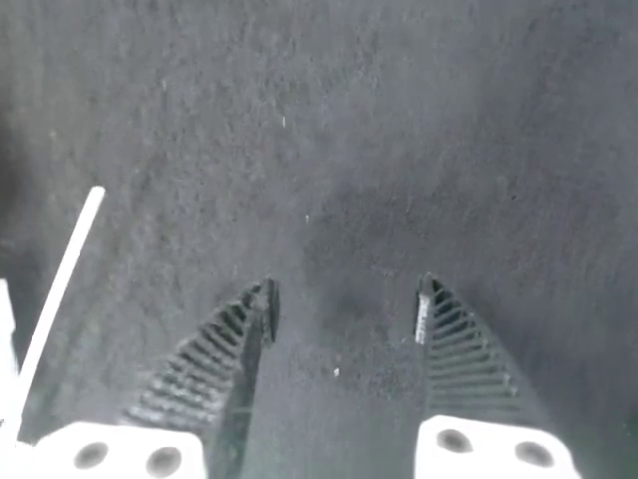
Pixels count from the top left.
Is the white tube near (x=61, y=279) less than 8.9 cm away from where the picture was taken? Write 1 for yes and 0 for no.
0
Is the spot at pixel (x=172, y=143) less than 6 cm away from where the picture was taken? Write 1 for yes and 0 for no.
0
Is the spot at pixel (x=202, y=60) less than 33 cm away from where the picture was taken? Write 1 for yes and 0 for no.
1
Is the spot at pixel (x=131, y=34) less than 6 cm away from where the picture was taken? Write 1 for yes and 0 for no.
0
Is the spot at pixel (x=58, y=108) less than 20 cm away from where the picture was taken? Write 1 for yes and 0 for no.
1
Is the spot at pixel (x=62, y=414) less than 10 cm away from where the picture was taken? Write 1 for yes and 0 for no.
0
